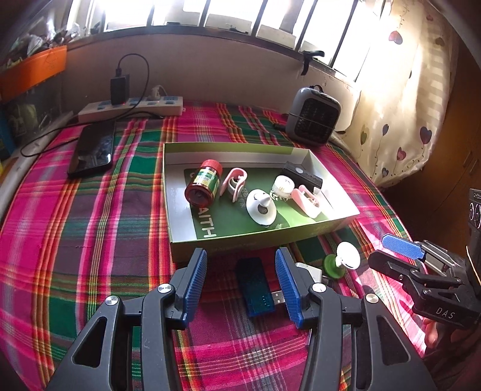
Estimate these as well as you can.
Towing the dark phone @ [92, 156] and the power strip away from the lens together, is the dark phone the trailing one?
yes
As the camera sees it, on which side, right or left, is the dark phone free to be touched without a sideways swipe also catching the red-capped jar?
left
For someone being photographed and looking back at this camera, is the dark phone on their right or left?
right
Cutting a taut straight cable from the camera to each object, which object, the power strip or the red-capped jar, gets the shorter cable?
the red-capped jar
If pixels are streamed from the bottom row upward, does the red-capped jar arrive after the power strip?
no
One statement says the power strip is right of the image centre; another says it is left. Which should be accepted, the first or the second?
the second
